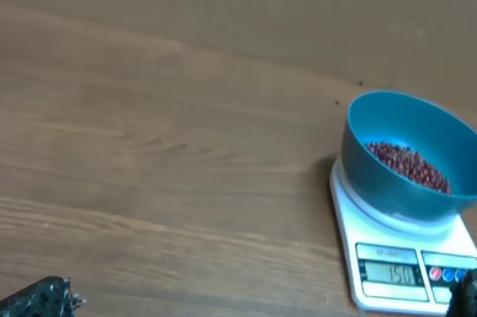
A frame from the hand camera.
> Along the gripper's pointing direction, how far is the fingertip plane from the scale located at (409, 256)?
approx. 24.8 cm
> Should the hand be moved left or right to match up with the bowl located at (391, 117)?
right
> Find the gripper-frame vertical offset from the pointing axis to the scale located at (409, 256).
down by 19.2 cm
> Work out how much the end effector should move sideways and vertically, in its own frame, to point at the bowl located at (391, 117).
right by 15.0 cm and down by 9.6 cm
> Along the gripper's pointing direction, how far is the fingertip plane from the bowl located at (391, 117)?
approx. 39.0 cm
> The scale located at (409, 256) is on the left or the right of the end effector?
right
